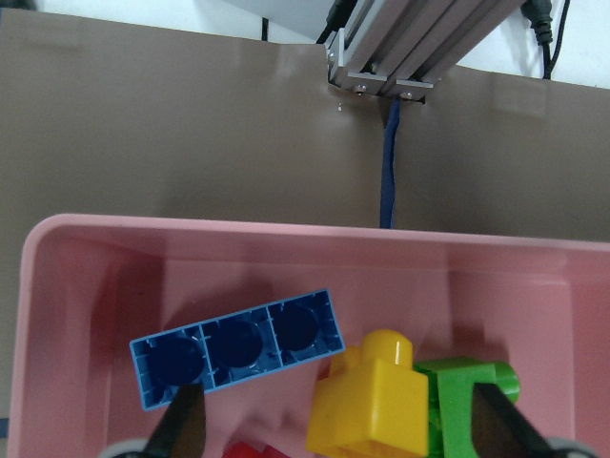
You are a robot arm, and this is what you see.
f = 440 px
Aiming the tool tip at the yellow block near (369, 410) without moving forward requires 0.7 in to the right and 1.3 in down.
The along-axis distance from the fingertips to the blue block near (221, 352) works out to 2.4 in.
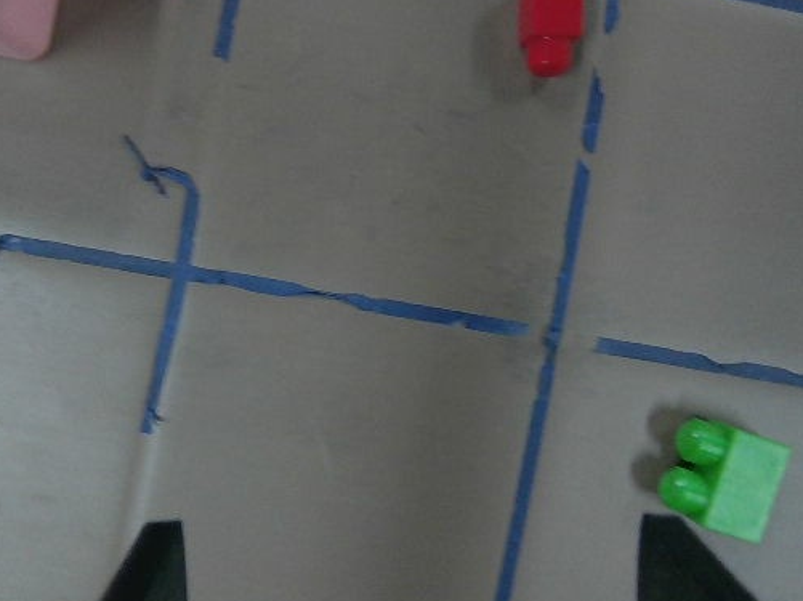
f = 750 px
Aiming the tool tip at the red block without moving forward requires 4.1 in to the right and 6.6 in up.
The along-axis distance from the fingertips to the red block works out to 11.9 in.
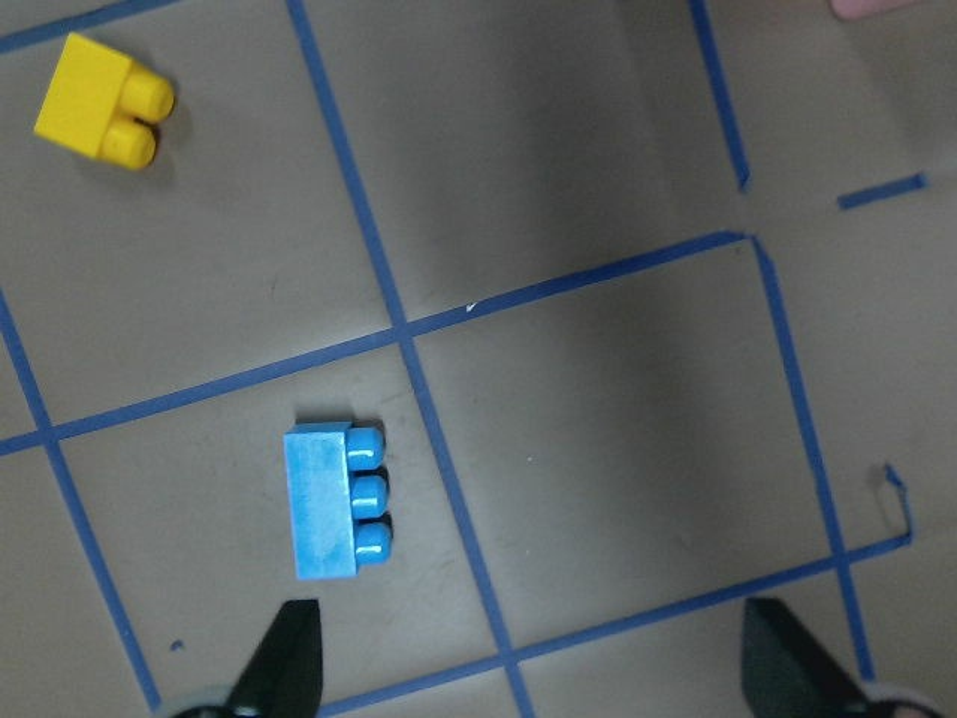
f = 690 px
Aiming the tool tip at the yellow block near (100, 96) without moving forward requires 9.2 in to the left and 7.2 in up.
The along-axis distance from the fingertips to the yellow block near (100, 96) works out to 10.1 in.
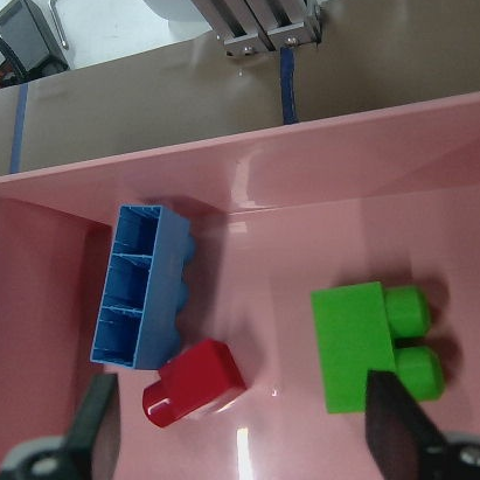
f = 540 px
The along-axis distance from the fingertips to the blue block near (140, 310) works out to 7.1 in.
